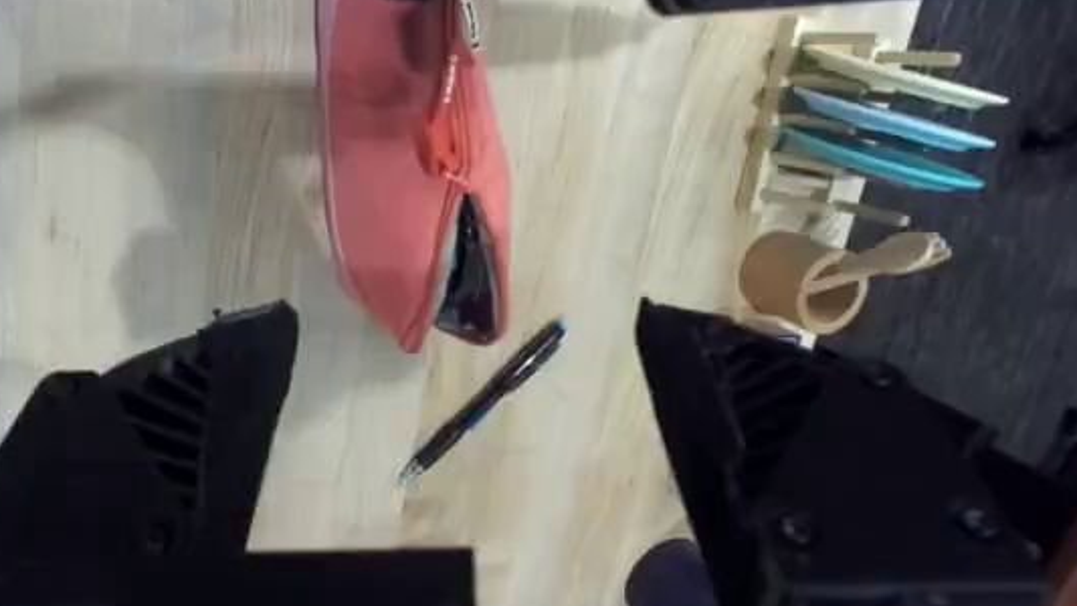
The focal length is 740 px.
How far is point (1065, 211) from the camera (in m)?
1.97
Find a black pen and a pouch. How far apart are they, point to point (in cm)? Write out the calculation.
Black pen: at (481, 400), depth ≈ 47.9 cm
Pouch: at (405, 166), depth ≈ 35.1 cm
Difference in the image plane ≈ 13.9 cm
Depth difference = 47.9 - 35.1 = 12.8 cm
Total distance = √(difference in the image plane² + depth difference²) = √(13.9² + 12.8²) = 18.9 cm
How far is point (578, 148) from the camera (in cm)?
45.7
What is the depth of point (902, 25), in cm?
51.6
